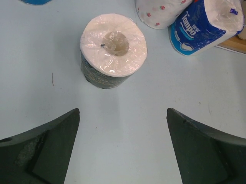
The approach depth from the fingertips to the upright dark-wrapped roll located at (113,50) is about 105 millimeters.
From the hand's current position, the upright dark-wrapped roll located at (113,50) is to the left.
